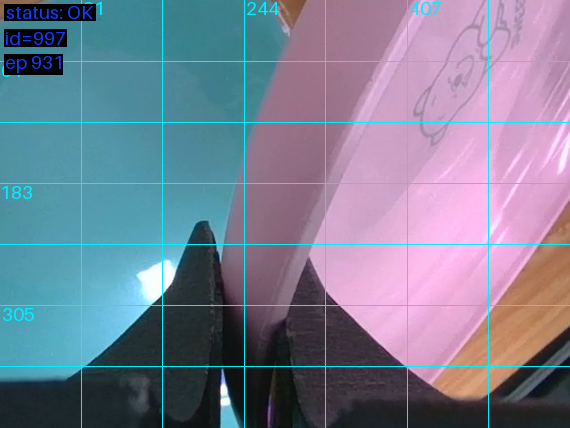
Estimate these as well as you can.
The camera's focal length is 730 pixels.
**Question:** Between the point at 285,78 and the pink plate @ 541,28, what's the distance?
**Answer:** 10.4 centimeters

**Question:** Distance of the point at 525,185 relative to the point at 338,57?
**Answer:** 14.1 centimeters

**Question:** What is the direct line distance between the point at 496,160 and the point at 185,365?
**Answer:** 13.7 centimeters

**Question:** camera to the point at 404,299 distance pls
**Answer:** 19.0 centimeters

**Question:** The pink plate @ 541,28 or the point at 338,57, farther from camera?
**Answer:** The pink plate @ 541,28

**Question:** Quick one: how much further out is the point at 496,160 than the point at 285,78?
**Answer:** 10.0 centimeters

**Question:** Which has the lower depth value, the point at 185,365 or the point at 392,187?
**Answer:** The point at 185,365

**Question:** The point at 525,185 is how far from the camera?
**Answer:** 21.5 centimeters

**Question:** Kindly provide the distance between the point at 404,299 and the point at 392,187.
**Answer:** 3.9 centimeters

